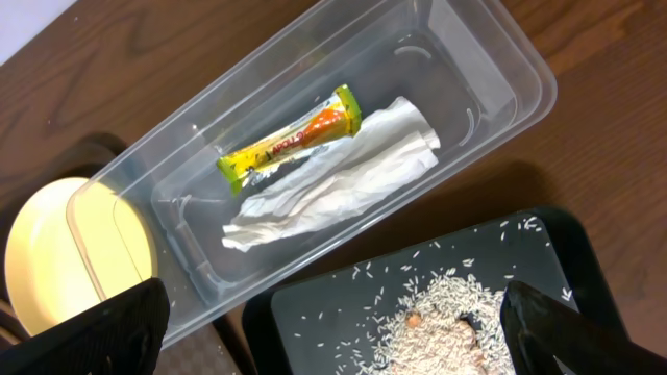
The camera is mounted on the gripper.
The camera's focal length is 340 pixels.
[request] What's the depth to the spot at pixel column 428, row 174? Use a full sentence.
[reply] Looking through the camera, the spot at pixel column 428, row 174 is about 11.1 inches away.
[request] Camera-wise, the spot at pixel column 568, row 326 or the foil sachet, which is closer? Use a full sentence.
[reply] Between the spot at pixel column 568, row 326 and the foil sachet, the lens is nearest to the spot at pixel column 568, row 326.
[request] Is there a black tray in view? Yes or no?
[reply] Yes.
